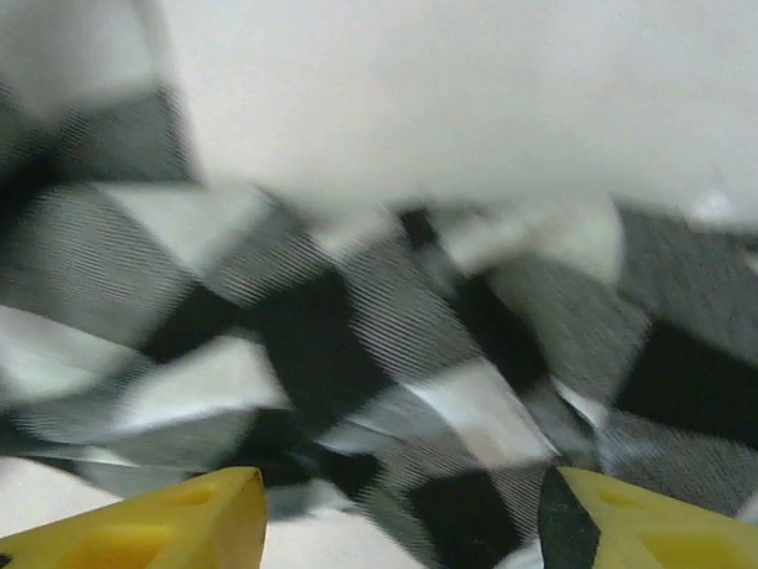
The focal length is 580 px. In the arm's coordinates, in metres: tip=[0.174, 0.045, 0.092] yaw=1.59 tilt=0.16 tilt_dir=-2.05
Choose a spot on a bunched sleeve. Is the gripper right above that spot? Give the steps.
Bunched sleeve: pixel (415, 365)
Where the gripper would land: (427, 386)
Gap right in the picture ≈ -0.003 m
Gap up in the picture ≈ 0.004 m
Picture right, in the arm's axes = (cos(yaw), sin(yaw)) = (cos(1.59), sin(1.59)) = (-0.019, 1.000)
Picture up, in the arm's axes = (-sin(yaw), cos(yaw)) = (-1.000, -0.019)
Move = gap right · picture right + gap up · picture up = -0.003 · (-0.019, 1.000) + 0.004 · (-1.000, -0.019) = (-0.004, -0.003) m
New position = tip + move = (0.174, 0.045) + (-0.004, -0.003) = (0.170, 0.042) m
Distance to move = √((-0.004)² + (-0.003)²) = 0.005 m
Lined up (within 0.02 m)? 0.005 < 0.02, so yes
